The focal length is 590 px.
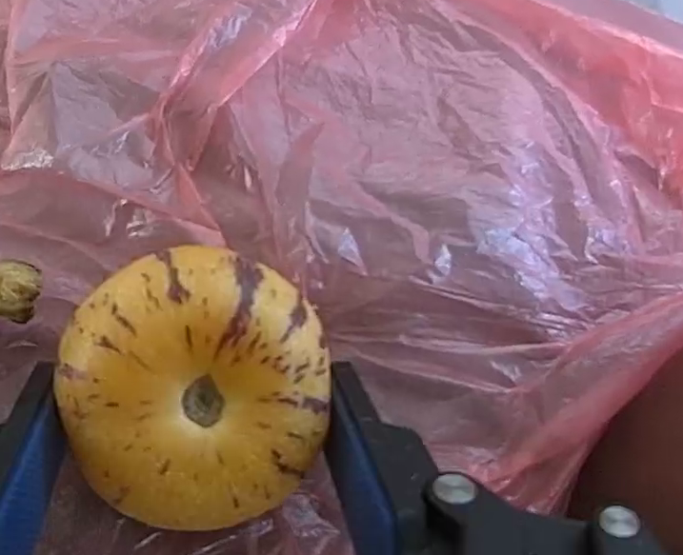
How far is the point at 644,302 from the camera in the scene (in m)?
0.16

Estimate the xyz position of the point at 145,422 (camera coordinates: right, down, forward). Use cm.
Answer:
(-3.2, 2.5, 9.2)

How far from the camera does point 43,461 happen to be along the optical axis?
0.09m

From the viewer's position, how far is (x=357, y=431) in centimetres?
9.8

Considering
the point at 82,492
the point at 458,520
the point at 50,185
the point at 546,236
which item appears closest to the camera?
the point at 458,520

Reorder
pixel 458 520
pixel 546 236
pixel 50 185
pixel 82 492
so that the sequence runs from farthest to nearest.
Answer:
pixel 546 236
pixel 50 185
pixel 82 492
pixel 458 520

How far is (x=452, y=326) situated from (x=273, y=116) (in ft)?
0.25

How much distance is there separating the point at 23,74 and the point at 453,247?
13.6 centimetres

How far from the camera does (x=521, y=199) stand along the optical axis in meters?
0.17

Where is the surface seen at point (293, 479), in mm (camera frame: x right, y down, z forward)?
(-7, 36, 102)

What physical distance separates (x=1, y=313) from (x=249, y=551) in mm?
73

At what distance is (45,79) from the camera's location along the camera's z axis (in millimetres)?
148

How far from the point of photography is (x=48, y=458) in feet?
0.30

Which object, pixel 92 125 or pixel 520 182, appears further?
pixel 520 182

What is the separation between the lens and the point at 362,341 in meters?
0.14

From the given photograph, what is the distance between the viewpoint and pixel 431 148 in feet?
0.57

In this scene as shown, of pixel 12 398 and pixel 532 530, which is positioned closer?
pixel 532 530

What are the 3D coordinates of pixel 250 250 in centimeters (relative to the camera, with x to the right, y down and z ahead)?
(-2.2, -0.6, 13.8)

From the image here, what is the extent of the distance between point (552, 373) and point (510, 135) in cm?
7.9

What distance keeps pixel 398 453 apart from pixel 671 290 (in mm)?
123

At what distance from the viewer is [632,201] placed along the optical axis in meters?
0.19

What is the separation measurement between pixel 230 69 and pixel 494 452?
0.423ft
